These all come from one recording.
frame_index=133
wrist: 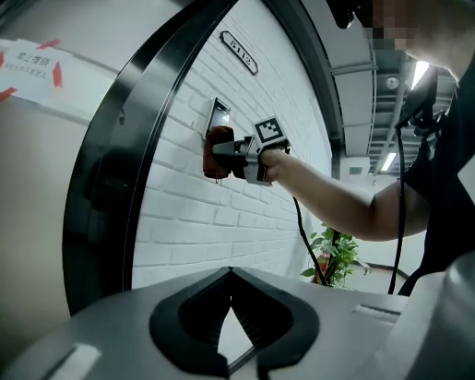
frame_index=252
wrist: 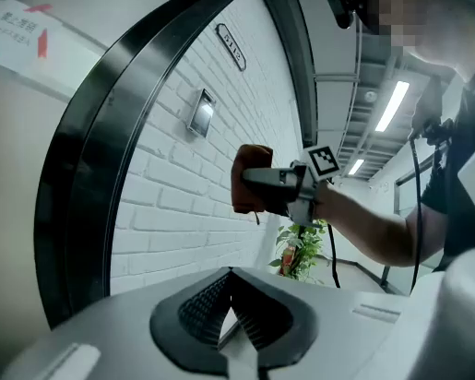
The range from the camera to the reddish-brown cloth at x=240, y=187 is 0.272 m.
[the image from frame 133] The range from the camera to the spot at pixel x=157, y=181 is 0.308 m.
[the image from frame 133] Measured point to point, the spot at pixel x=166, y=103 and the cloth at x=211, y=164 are 0.190 m apart.
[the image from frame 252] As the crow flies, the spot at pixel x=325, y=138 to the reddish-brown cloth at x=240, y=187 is 3.601 m.
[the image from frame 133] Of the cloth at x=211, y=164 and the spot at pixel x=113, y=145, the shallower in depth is the spot at pixel x=113, y=145.
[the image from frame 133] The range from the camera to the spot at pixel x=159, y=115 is 0.275 m.
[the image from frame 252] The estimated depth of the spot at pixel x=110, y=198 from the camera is 0.207 m.
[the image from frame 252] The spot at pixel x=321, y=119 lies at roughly 2.423 m from the camera.
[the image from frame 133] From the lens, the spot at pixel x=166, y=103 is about 0.286 m away.
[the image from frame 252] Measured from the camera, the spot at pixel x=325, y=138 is 2.950 m away.
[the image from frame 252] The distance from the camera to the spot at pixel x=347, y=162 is 4.011 m.
